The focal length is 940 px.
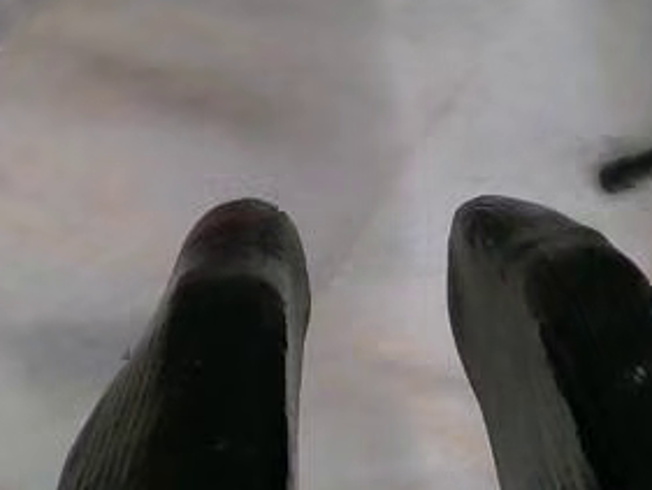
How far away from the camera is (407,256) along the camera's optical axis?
27.99 inches

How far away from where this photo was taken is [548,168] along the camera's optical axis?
0.721m

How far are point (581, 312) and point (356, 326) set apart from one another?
63.1 centimetres

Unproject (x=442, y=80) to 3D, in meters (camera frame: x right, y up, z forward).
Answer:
(0.091, 0.131, 0.740)

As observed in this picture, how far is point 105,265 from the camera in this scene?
71.7cm

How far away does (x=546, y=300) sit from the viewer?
0.240ft

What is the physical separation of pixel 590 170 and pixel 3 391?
475 mm

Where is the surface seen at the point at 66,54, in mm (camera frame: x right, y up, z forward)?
(-217, 158, 758)

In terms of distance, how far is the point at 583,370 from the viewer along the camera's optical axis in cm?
6.7

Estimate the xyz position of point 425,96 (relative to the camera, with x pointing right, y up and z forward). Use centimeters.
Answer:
(7.7, 11.8, 73.7)

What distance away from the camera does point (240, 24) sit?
0.758m

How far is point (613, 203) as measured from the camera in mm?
717

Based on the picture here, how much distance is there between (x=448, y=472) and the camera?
0.681 meters

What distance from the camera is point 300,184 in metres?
0.724

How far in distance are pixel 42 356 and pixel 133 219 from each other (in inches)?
4.86
